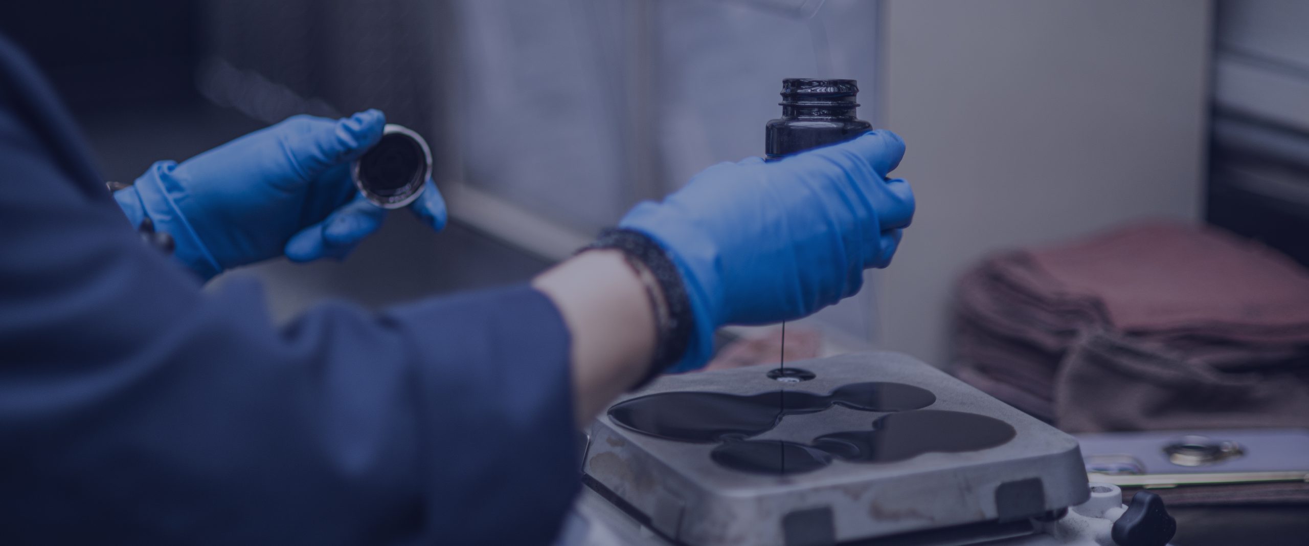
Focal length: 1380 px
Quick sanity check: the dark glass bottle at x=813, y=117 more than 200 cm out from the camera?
Nope.
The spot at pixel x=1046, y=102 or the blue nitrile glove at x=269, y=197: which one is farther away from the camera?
The spot at pixel x=1046, y=102.
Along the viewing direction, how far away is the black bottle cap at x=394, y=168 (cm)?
~87.1 cm.
